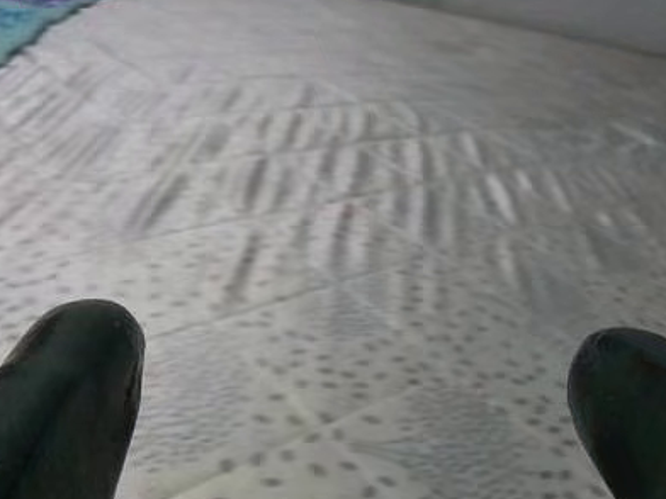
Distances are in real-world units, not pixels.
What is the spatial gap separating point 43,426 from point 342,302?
0.383 m

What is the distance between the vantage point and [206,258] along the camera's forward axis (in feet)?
1.525

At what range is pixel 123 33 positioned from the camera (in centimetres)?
89.0

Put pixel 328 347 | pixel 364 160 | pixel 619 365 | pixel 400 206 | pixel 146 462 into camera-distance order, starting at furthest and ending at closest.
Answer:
1. pixel 364 160
2. pixel 400 206
3. pixel 328 347
4. pixel 146 462
5. pixel 619 365

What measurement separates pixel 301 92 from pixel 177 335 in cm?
47.7

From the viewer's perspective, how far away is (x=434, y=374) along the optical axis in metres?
0.402

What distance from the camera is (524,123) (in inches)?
34.81

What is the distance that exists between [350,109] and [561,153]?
24.6cm

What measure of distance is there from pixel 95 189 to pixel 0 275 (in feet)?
0.422

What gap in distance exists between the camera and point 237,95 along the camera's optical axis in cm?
75.9

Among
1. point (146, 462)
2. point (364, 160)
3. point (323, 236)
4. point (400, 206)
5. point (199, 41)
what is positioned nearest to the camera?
point (146, 462)

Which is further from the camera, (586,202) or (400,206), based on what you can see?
(586,202)

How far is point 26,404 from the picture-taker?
0.069 meters

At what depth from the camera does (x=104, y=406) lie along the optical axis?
0.083 meters

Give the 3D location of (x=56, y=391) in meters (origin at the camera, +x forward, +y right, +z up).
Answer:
(0.072, -0.030, -0.015)

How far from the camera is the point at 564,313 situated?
19.43 inches

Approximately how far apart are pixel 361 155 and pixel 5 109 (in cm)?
32.5

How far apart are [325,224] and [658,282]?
27.8 centimetres

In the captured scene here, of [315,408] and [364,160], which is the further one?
[364,160]

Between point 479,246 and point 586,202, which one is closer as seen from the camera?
point 479,246

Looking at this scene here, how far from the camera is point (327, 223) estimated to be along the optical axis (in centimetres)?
54.1

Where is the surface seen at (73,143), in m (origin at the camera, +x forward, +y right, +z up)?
(0.586, -0.218, 0.089)

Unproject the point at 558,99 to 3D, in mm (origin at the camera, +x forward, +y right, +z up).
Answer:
(1027, 326, 216)
